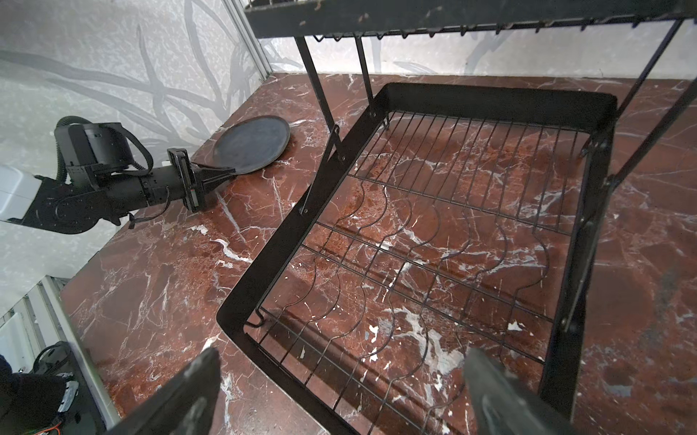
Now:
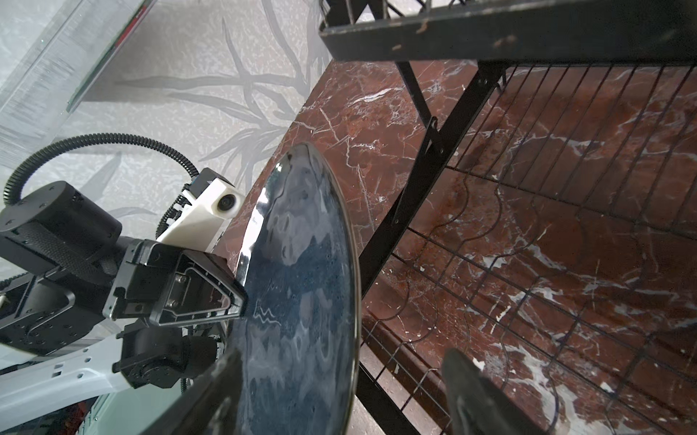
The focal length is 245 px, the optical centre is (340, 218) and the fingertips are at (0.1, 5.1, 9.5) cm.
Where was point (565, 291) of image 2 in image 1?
[430, 260]
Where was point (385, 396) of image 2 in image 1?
[288, 375]
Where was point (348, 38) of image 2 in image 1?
[268, 14]
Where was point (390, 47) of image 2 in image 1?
[298, 23]
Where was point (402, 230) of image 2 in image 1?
[311, 222]
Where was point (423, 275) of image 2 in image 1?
[329, 264]
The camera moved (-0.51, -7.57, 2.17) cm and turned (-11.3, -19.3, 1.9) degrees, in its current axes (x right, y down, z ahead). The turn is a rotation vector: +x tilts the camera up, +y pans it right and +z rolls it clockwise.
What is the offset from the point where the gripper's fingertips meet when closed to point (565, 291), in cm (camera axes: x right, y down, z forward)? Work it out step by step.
Same point in image 1: (430, 260)
Lens distortion: small
Corrected for the turn = (430, 260) rotated by (11.3, 19.3, -1.9) degrees = (540, 209)
Parallax in y = 209 - 291 = -82 px
Pixels from centre = 209 - 218 = -9 px
Depth = (focal length * move down - pixels from centre * move ahead) / parallax = (245 * (-7.57) - (-9) * 2.17) / (-82) = (-1854.65 - (-19.53)) / (-82) = -1835.12 / (-82) = 22.4 cm
Right of the camera ≈ 20.7 cm
Down from the camera ≈ 6.2 cm
From the fingertips = (right, down, depth) - fingertips = (20.7, 6.2, 22.4) - (0.1, 5.1, 9.5) = (20.6, 1.1, 12.9) cm
Between the fingers? no
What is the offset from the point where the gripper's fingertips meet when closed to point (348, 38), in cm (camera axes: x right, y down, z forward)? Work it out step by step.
Same point in image 1: (268, 14)
Lens distortion: small, but non-square pixels can throw off triangulation
Estimated depth ≈ 12.9 cm
Right of the camera ≈ 0.4 cm
Down from the camera ≈ -8.9 cm
From the fingertips = (right, down, depth) - fingertips = (0.4, -8.9, 12.9) - (0.1, 5.1, 9.5) = (0.3, -14.0, 3.4) cm
Between the fingers? no
